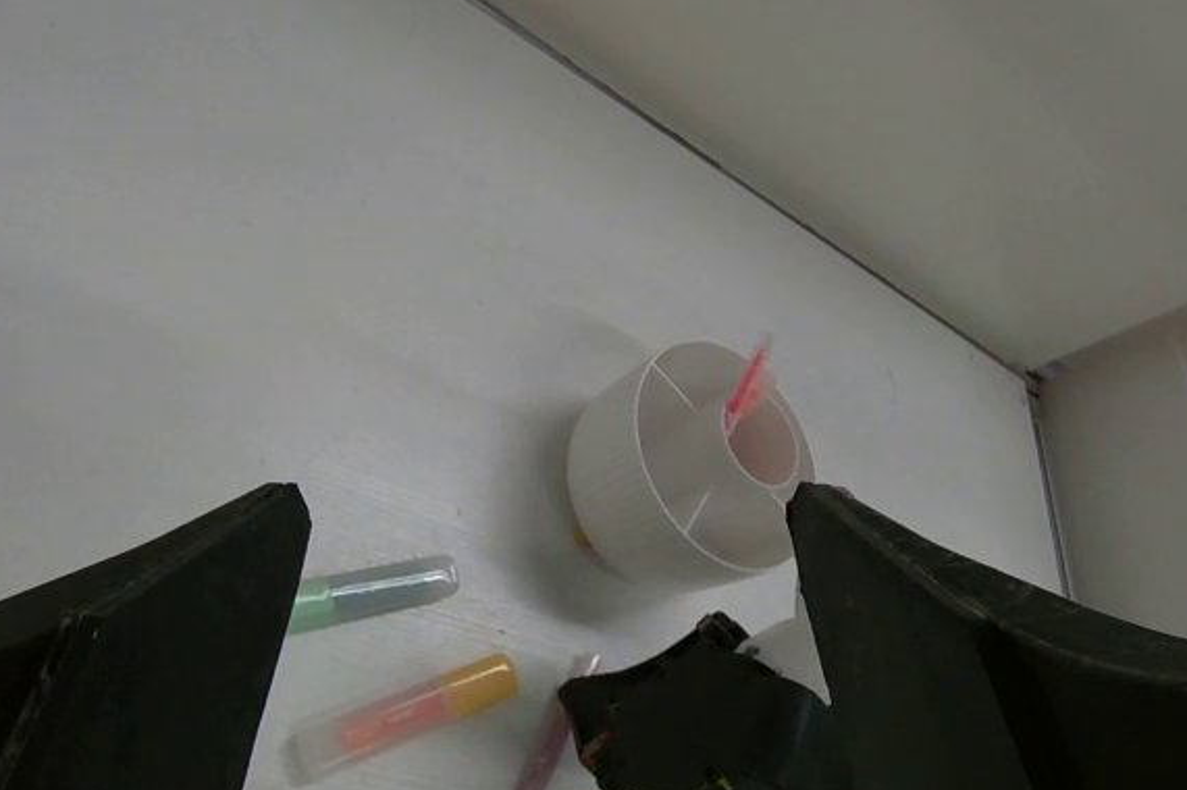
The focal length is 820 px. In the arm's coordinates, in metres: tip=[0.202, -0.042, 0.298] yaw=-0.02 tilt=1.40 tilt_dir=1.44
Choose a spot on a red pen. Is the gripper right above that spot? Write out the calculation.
Red pen: at (747, 383)
Going straight down, the gripper lands at: (216, 697)
Offset right in the image ≈ 0.227 m
Offset up in the image ≈ 0.170 m
Image right, in the arm's axes = (cos(yaw), sin(yaw)) = (cos(-0.02), sin(-0.02)) = (1.000, -0.020)
Image up, in the arm's axes = (-sin(yaw), cos(yaw)) = (0.020, 1.000)
Move = offset right · image right + offset up · image up = 0.227 · (1.000, -0.020) + 0.170 · (0.020, 1.000) = (0.230, 0.165) m
Target = tip + move = (0.202, -0.042) + (0.230, 0.165) = (0.432, 0.123) m
Length of the move = √(0.230² + 0.165²) = 0.283 m
Lined up (within 0.02 m)? 0.283 ≥ 0.02, so no
